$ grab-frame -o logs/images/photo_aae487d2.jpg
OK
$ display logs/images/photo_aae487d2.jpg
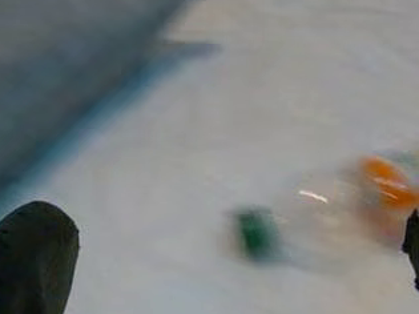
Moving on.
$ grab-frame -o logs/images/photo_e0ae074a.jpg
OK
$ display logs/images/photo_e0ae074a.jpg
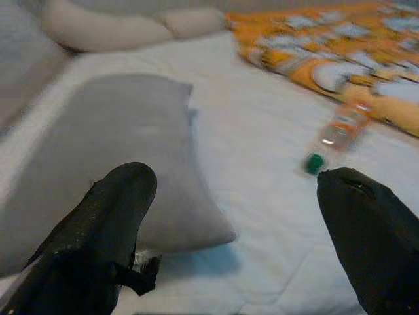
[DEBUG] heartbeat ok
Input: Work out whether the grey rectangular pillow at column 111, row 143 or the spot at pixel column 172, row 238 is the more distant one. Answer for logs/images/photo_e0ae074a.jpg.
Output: The grey rectangular pillow at column 111, row 143.
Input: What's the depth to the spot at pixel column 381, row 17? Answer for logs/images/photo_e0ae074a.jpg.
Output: 1.052 m.
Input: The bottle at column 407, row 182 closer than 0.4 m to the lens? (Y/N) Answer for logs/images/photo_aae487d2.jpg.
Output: Y.
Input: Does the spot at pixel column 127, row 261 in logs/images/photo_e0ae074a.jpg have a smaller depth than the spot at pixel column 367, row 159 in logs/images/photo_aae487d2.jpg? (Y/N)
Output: Y.
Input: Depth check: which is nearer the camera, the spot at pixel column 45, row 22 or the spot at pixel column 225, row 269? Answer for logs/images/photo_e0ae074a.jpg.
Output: The spot at pixel column 225, row 269.
